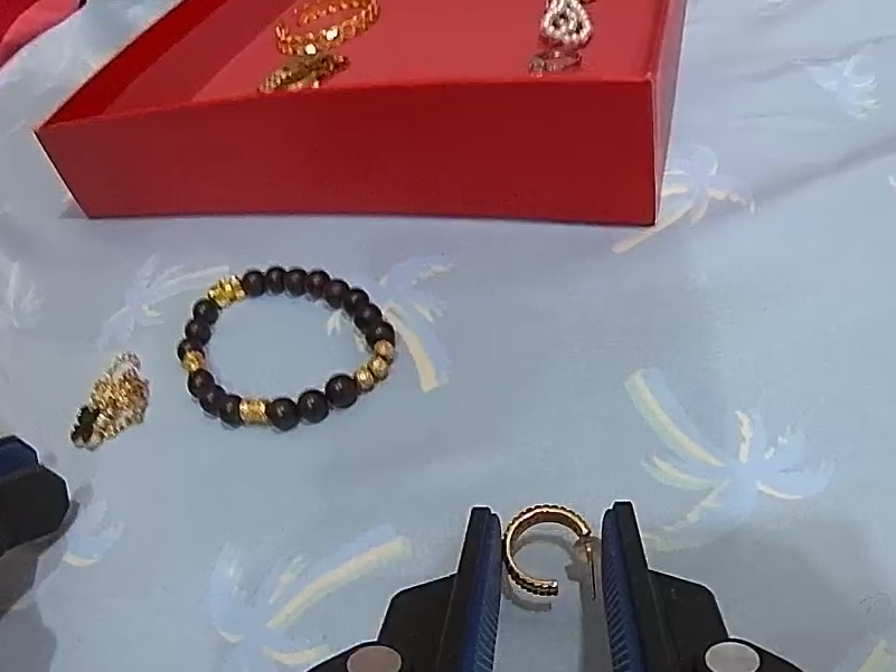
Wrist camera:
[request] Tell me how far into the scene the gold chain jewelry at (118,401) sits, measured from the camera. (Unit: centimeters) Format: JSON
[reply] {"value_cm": 17.5}
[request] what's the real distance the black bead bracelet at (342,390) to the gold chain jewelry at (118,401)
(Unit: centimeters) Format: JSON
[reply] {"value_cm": 7.7}
